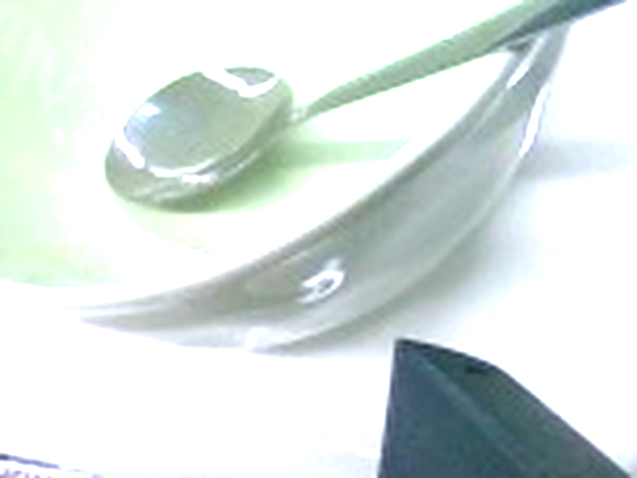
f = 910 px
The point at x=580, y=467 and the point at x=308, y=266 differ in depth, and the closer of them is the point at x=580, y=467.
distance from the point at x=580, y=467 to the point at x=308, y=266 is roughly 0.051 meters
